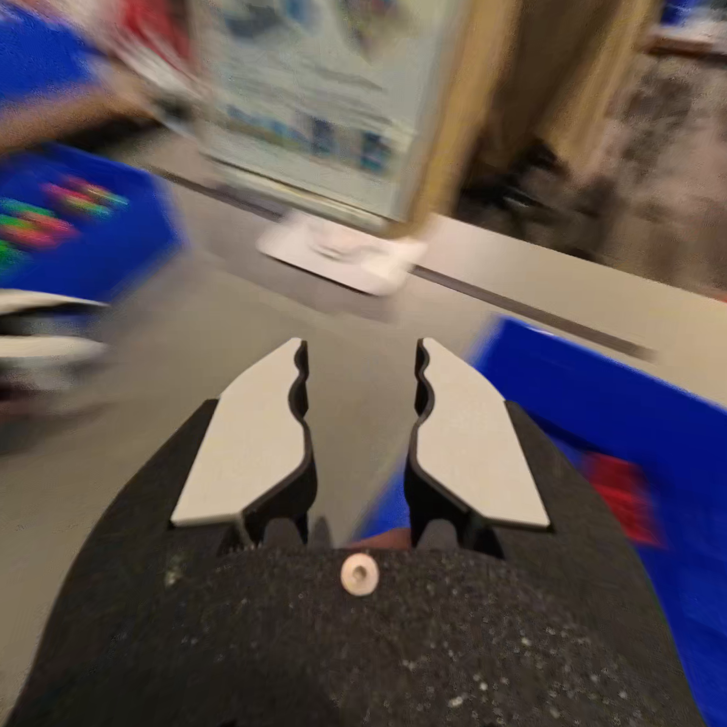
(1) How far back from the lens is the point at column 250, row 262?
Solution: I'd estimate 498 mm.
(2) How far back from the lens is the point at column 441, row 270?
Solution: I'd estimate 487 mm.
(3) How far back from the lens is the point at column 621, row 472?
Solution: I'd estimate 281 mm.
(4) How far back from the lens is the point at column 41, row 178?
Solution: I'd estimate 478 mm.
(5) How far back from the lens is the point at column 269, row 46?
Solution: I'd estimate 322 mm.
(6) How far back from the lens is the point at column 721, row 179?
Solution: I'd estimate 2157 mm.
